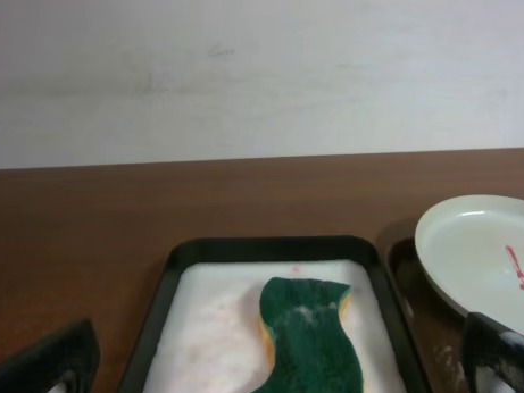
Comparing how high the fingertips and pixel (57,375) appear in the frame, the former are higher.
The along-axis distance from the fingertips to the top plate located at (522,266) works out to 22.2 centimetres.
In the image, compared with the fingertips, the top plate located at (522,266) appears higher.
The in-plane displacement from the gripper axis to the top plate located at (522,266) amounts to 23.3 centimetres to the right and 13.7 centimetres down.
